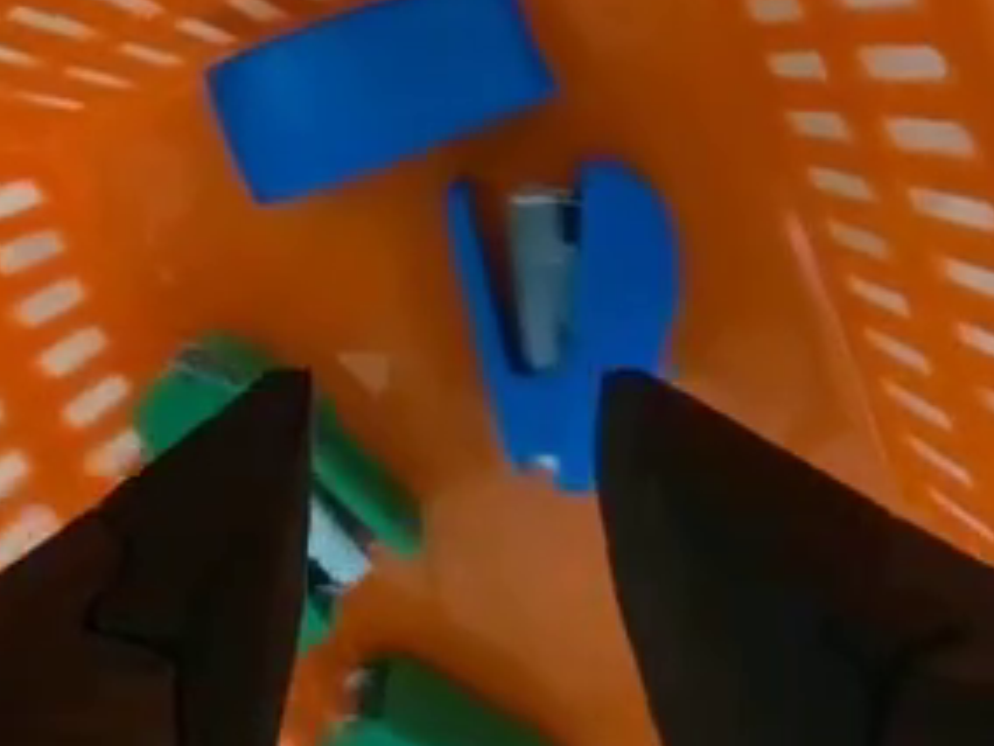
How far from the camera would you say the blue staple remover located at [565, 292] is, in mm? 133 mm from the camera.
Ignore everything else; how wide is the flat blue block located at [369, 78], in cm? 1.8 cm or so.
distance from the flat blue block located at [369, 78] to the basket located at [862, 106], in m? It's about 0.050 m.
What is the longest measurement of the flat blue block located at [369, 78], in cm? Maybe 3.6 cm.
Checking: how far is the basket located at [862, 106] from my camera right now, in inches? That's 4.4 in.
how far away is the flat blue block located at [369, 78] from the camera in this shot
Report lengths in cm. The flat blue block located at [369, 78] sits about 12.4 cm away.
